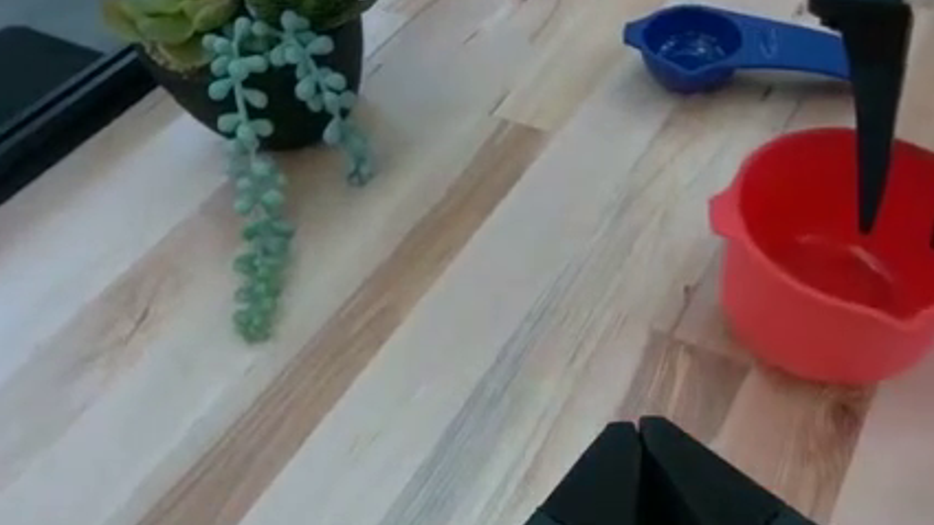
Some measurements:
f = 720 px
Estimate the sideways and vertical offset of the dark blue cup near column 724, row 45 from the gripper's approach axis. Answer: 67 mm to the right, then 67 mm up
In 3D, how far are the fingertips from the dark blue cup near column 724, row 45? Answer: 301 mm
